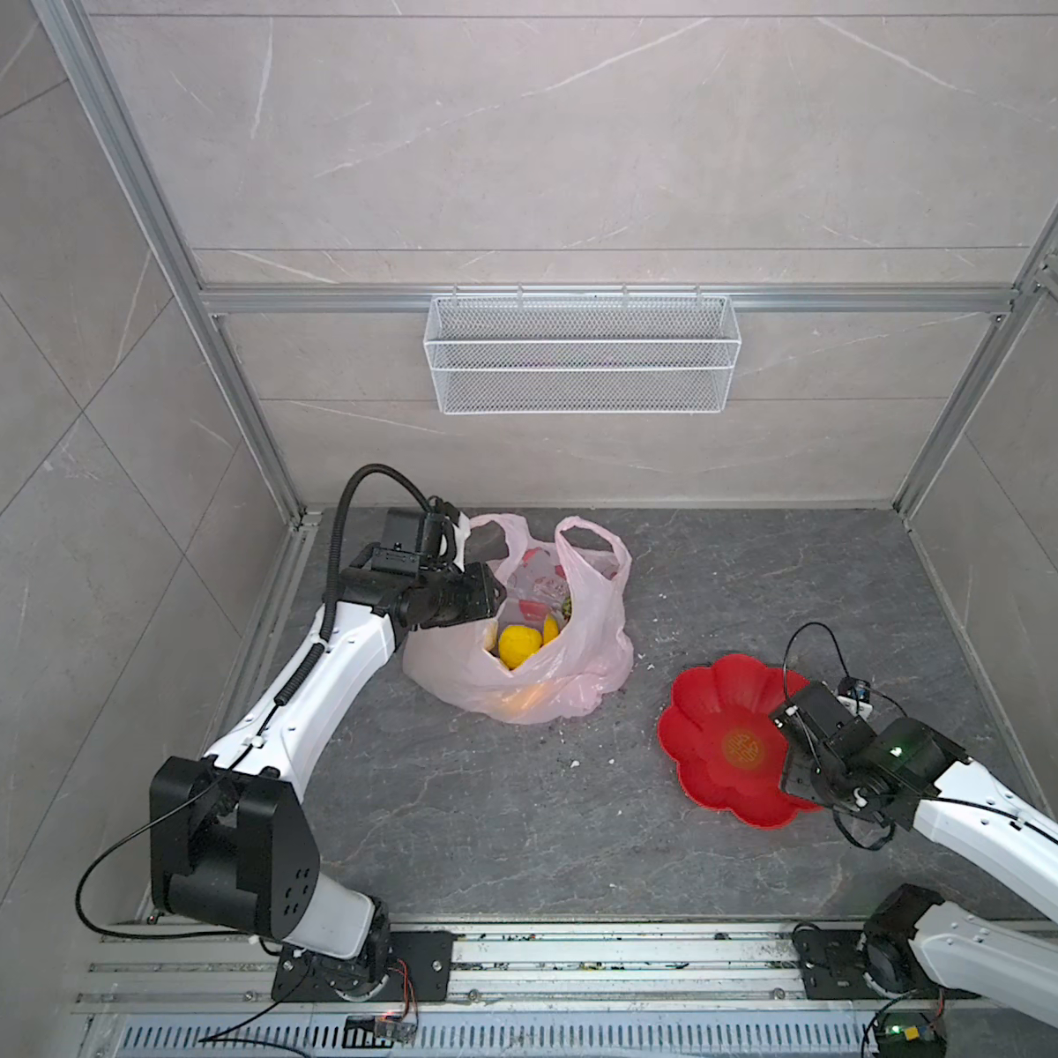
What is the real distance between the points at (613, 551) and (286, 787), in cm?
62.3
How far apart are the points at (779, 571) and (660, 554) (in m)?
0.211
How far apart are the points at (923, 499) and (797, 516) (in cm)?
24.9
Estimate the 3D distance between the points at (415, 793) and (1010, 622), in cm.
93.0
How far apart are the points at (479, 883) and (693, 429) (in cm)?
79.3
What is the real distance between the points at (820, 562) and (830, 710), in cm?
58.6
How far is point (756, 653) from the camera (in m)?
1.023
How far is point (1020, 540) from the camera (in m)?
0.973
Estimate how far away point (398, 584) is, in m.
0.602
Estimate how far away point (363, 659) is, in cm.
55.1
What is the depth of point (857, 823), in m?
0.862
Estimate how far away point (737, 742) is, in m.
0.930
